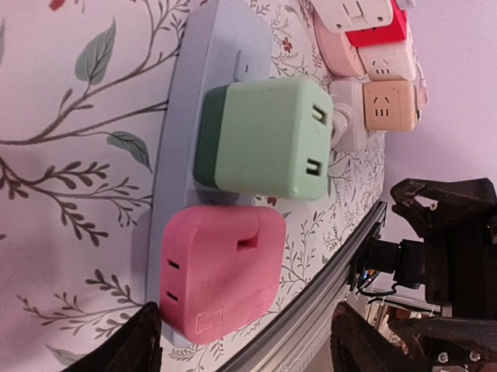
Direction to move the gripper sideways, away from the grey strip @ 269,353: left.
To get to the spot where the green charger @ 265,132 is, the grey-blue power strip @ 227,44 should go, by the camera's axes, 1.5 cm to the right, 4.6 cm down and 2.5 cm back.
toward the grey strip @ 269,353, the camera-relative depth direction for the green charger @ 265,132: farther
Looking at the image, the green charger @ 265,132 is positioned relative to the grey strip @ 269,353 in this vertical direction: up.
